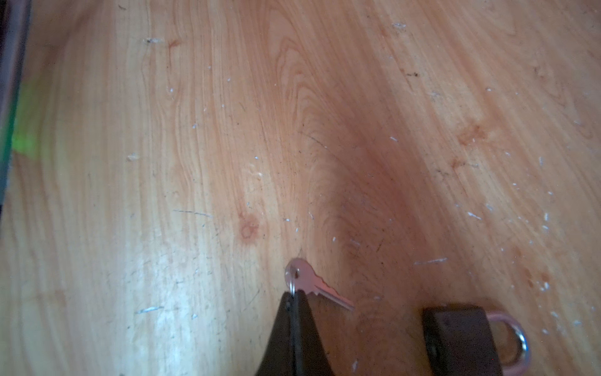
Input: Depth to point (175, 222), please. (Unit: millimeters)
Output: 113 mm
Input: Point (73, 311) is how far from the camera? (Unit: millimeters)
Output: 97 mm
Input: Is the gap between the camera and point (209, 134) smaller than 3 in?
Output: no
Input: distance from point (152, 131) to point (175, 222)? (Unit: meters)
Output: 0.056 m
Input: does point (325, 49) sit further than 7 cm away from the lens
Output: yes
